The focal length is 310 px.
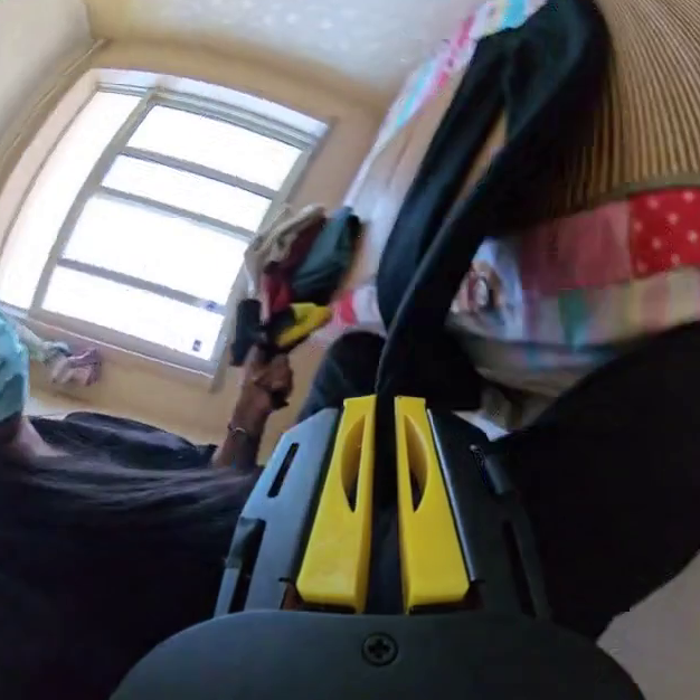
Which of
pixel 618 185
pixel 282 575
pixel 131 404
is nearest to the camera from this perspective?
pixel 282 575

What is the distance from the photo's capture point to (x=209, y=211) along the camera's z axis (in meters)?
1.798

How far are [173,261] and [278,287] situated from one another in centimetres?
127.0

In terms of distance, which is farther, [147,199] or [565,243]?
[147,199]

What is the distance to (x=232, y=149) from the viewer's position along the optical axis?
1.828 m

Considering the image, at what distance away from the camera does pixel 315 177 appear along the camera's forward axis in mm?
1781

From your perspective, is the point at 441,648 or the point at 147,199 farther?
the point at 147,199

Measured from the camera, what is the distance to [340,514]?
0.229ft

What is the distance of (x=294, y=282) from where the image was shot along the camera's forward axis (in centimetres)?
87.7

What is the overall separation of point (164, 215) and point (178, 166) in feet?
1.139

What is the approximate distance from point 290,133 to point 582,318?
227.9 centimetres

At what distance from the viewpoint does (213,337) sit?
178.1cm

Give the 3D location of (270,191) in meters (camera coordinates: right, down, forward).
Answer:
(-0.515, -1.015, 1.891)

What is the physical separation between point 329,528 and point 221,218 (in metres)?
2.093

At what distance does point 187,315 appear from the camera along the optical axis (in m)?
1.753

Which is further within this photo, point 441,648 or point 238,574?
point 238,574

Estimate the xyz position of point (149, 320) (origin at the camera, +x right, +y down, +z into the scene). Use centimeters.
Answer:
(-119.3, -21.8, 169.7)

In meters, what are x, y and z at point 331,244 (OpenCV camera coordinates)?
(-0.052, -0.286, 0.841)

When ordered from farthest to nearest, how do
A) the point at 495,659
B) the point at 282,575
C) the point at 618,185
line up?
the point at 618,185 → the point at 282,575 → the point at 495,659

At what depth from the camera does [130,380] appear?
61.56 inches

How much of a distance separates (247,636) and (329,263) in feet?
2.735

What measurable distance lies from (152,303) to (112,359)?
39.7cm

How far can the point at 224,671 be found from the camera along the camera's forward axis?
0.107ft
